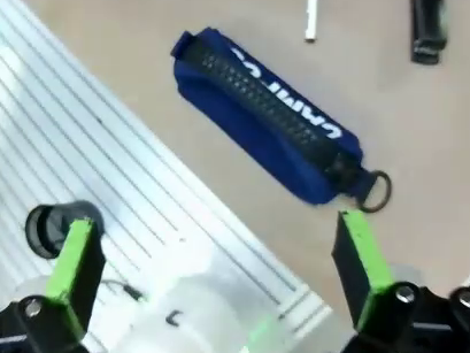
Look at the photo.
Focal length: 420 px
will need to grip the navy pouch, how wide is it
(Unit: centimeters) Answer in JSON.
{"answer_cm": 8.4}
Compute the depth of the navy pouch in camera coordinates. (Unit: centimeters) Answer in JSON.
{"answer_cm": 36.2}
